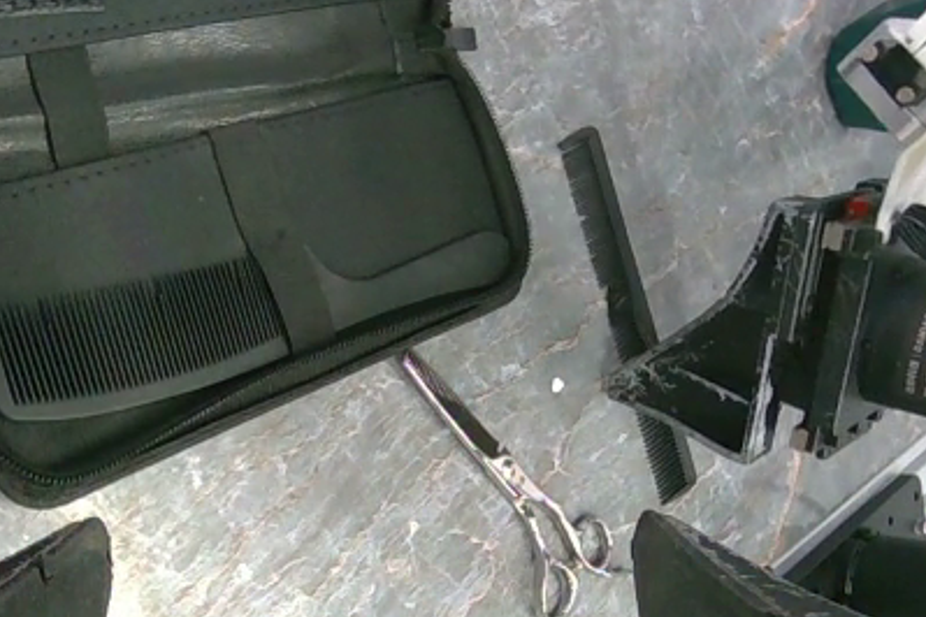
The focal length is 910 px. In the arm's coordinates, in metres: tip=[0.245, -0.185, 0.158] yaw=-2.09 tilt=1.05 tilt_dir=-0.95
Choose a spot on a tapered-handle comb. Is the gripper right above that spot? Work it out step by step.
Tapered-handle comb: pixel (135, 339)
Going straight down, the gripper lands at: (87, 498)
Gap right in the picture ~ 0.014 m
Gap up in the picture ~ 0.047 m
Picture right, in the arm's axes = (cos(yaw), sin(yaw)) = (cos(-2.09), sin(-2.09)) = (-0.496, -0.868)
Picture up, in the arm's axes = (-sin(yaw), cos(yaw)) = (0.868, -0.496)
Move = gap right * picture right + gap up * picture up = 0.014 * (-0.496, -0.868) + 0.047 * (0.868, -0.496) = (0.034, -0.035) m
New position = tip + move = (0.245, -0.185) + (0.034, -0.035) = (0.279, -0.220) m
Distance to move = sqrt(0.034**2 + (-0.035)**2) = 0.049 m
Lined up (within 0.02 m)? 0.049 >= 0.02, so no
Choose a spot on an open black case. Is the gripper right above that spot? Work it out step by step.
Open black case: pixel (321, 26)
Going straight down, the gripper lands at: (87, 498)
Gap right in the picture ~ 0.076 m
Gap up in the picture ~ 0.157 m
Picture right, in the arm's axes = (cos(yaw), sin(yaw)) = (cos(-2.09), sin(-2.09)) = (-0.496, -0.868)
Picture up, in the arm's axes = (-sin(yaw), cos(yaw)) = (0.868, -0.496)
Move = gap right * picture right + gap up * picture up = 0.076 * (-0.496, -0.868) + 0.157 * (0.868, -0.496) = (0.099, -0.144) m
New position = tip + move = (0.245, -0.185) + (0.099, -0.144) = (0.344, -0.329) m
Distance to move = sqrt(0.099**2 + (-0.144)**2) = 0.175 m
Lined up (within 0.02 m)? 0.175 >= 0.02, so no
